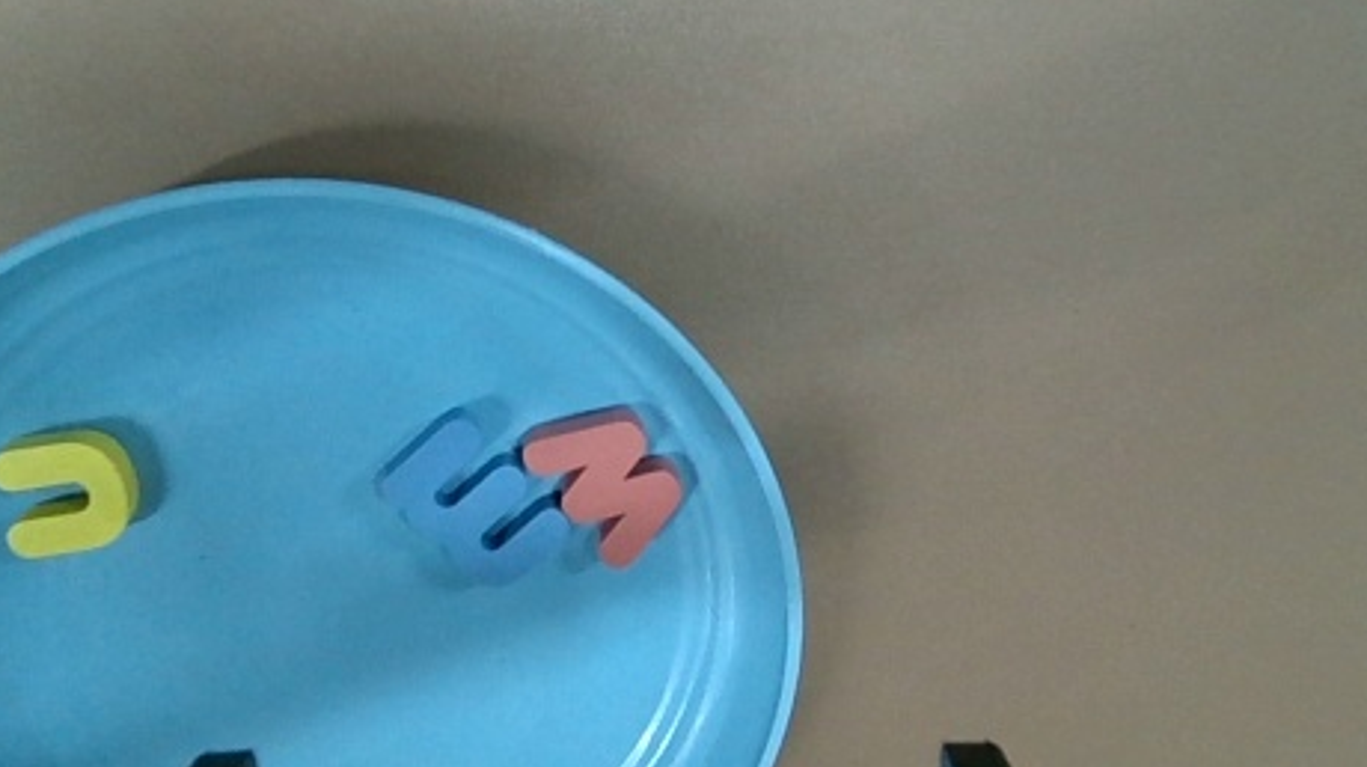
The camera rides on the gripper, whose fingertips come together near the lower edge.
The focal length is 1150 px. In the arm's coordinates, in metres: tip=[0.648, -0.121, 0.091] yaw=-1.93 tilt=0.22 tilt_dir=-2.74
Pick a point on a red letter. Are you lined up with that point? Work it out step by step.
Red letter: pixel (610, 483)
Spot straight below the gripper: (565, 520)
Offset right in the image ≈ 0.010 m
Offset up in the image ≈ 0.008 m
Image right, in the arm's axes = (cos(yaw), sin(yaw)) = (cos(-1.93), sin(-1.93)) = (-0.352, -0.936)
Image up, in the arm's axes = (-sin(yaw), cos(yaw)) = (0.936, -0.352)
Move = offset right · image right + offset up · image up = 0.010 · (-0.352, -0.936) + 0.008 · (0.936, -0.352) = (0.004, -0.012) m
Target = tip + move = (0.648, -0.121) + (0.004, -0.012) = (0.652, -0.133) m
Length of the move = √(0.004² + (-0.012)²) = 0.013 m
Lined up (within 0.02 m)? 0.013 < 0.02, so yes
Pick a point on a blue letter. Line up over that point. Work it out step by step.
Blue letter: pixel (468, 489)
Spot straight below the gripper: (565, 520)
Offset right in the image ≈ -0.020 m
Offset up in the image ≈ 0.007 m
Image right, in the arm's axes = (cos(yaw), sin(yaw)) = (cos(-1.93), sin(-1.93)) = (-0.352, -0.936)
Image up, in the arm's axes = (-sin(yaw), cos(yaw)) = (0.936, -0.352)
Move = offset right · image right + offset up · image up = -0.020 · (-0.352, -0.936) + 0.007 · (0.936, -0.352) = (0.014, 0.016) m
Target = tip + move = (0.648, -0.121) + (0.014, 0.016) = (0.662, -0.105) m
Length of the move = √(0.014² + 0.016²) = 0.021 m
Lined up before moving (within 0.02 m)? 0.021 ≥ 0.02, so no
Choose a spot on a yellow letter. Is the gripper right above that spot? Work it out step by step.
Yellow letter: pixel (69, 489)
Spot straight below the gripper: (565, 520)
Offset right in the image ≈ -0.099 m
Offset up in the image ≈ 0.012 m
Image right, in the arm's axes = (cos(yaw), sin(yaw)) = (cos(-1.93), sin(-1.93)) = (-0.352, -0.936)
Image up, in the arm's axes = (-sin(yaw), cos(yaw)) = (0.936, -0.352)
Move = offset right · image right + offset up · image up = -0.099 · (-0.352, -0.936) + 0.012 · (0.936, -0.352) = (0.046, 0.088) m
Target = tip + move = (0.648, -0.121) + (0.046, 0.088) = (0.694, -0.033) m
Length of the move = √(0.046² + 0.088²) = 0.099 m
Lined up (within 0.02 m)? 0.099 ≥ 0.02, so no
